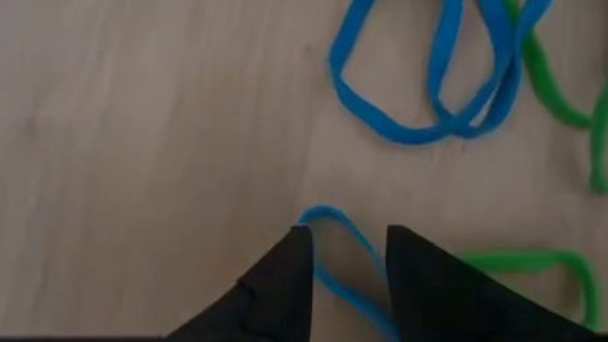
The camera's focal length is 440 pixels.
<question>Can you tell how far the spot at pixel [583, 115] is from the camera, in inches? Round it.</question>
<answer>5</answer>
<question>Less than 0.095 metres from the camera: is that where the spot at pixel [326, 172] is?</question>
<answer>no</answer>
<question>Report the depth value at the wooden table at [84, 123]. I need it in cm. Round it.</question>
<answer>13</answer>
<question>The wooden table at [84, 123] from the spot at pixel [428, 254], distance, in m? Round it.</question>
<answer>0.11</answer>
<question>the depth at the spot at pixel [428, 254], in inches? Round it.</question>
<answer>3</answer>
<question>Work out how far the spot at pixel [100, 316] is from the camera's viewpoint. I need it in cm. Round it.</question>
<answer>13</answer>
